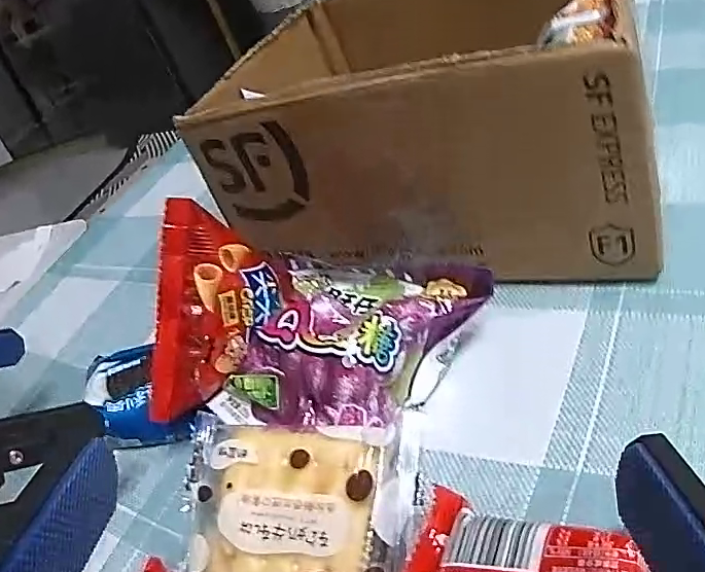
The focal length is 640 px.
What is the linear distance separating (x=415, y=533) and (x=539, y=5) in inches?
12.00

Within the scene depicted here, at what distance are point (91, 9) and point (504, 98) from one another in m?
2.338

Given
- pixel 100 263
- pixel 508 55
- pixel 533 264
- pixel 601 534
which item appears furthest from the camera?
pixel 100 263

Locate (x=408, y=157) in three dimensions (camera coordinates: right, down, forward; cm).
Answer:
(2.3, -5.3, 25.8)

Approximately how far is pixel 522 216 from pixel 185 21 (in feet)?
7.023

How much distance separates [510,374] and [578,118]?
105 mm

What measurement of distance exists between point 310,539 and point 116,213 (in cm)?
43.1

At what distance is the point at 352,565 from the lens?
18.9cm

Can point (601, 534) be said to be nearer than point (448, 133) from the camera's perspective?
Yes

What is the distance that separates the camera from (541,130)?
0.738 ft

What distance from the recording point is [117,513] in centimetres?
26.8

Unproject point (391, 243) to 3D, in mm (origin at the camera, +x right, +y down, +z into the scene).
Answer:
(18, -20, 298)

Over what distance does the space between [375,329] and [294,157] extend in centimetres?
9.0

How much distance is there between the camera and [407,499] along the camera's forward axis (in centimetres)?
19.9

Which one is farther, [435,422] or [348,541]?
[435,422]

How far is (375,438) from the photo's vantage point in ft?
0.695

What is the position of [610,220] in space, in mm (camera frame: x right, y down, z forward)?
(105, -26, 241)

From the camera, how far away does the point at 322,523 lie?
20.0 centimetres

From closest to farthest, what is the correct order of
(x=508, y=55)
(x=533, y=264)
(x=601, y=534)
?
(x=601, y=534) → (x=508, y=55) → (x=533, y=264)

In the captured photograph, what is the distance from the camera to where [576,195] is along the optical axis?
0.240m

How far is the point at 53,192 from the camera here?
2.446m

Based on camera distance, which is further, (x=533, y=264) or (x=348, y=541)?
(x=533, y=264)

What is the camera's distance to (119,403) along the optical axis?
0.286m
